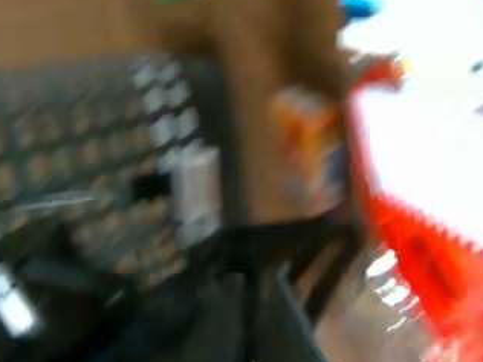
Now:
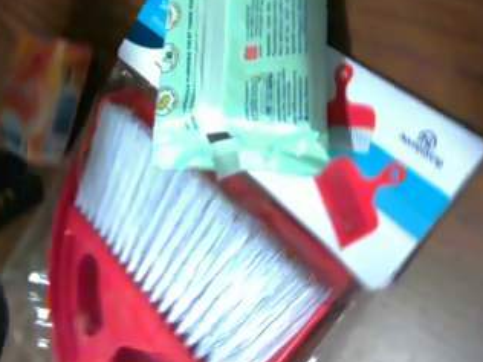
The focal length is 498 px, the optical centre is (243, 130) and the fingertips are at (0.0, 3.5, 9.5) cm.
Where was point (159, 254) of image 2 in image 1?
out of view
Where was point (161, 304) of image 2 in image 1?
out of view
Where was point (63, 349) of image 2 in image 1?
[437, 322]
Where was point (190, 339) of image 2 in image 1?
out of view
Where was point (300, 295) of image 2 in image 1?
out of view
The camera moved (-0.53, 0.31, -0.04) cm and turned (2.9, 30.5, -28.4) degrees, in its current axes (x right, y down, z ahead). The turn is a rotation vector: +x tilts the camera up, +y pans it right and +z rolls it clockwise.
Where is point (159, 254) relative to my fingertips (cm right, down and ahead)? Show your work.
Match in image 1: out of view, so can't triangulate
Depth ≈ 22.6 cm
Right of the camera = (x − centre x) × depth / focal length = (159 − 243) × 22.6 / 498 = -3.8 cm
Down from the camera = (y − centre y) × depth / focal length = (254 − 130) × 22.6 / 498 = 5.6 cm
Offset = (right, down, depth) − fingertips = (-3.8, 5.6, 22.6) − (0.0, 3.5, 9.5) = (-3.8, 2.1, 13.1) cm
If I closed now, would that point be between the fingertips? no
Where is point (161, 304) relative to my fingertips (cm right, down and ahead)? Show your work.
Match in image 1: out of view, so can't triangulate
Depth ≈ 22.2 cm
Right of the camera = (x − centre x) × depth / focal length = (161 − 243) × 22.2 / 498 = -3.7 cm
Down from the camera = (y − centre y) × depth / focal length = (304 − 130) × 22.2 / 498 = 7.8 cm
Offset = (right, down, depth) − fingertips = (-3.7, 7.8, 22.2) − (0.0, 3.5, 9.5) = (-3.7, 4.3, 12.7) cm
If I closed now, would that point be between the fingertips? no
